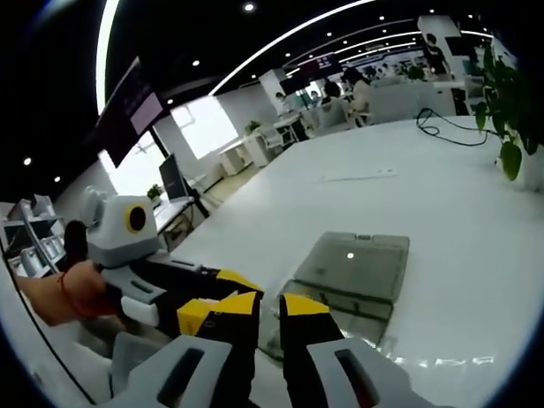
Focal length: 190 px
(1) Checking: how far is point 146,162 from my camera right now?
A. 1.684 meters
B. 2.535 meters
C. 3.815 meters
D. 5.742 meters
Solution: C
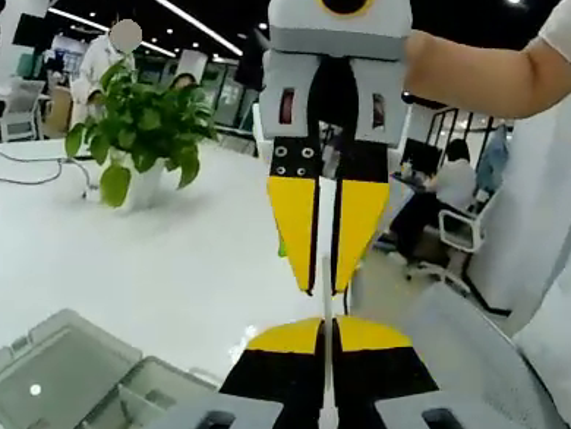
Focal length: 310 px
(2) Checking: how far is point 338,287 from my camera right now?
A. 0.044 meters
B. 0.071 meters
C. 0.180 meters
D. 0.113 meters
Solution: D
